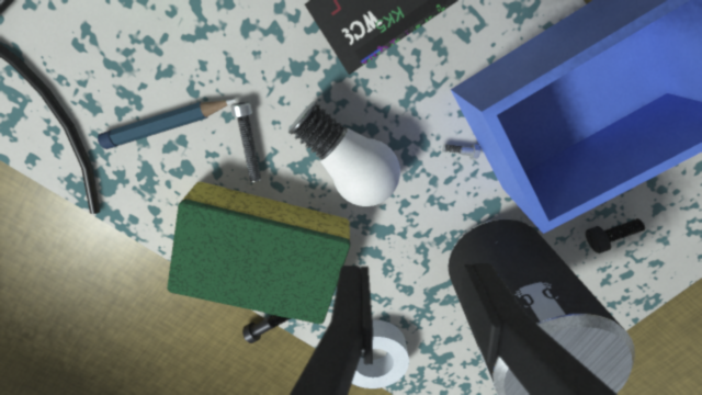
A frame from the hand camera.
Q1. Which of the pencil at <160, 123> and the can at <544, 301> is the camera farther from?
A1. the pencil

Q2. How far is the point at <48, 55> from me, looking through this camera? In centimeters, please.
A2. ~24.3 cm

Q3. Between the point at <47, 272> and the bolt at <463, 150>, which is further from where the shot was taken?
A3. the point at <47, 272>

Q4. Tell which is farther away: the point at <524, 80> or the bin at <590, 106>.
A4. the bin at <590, 106>

Q5. What's the distance from my viewpoint to the bulb at <349, 157>? In centimeters, please.
A5. ~23.6 cm

Q6. What is the depth value of the sponge at <257, 252>? In centimeters, please.
A6. ~26.3 cm

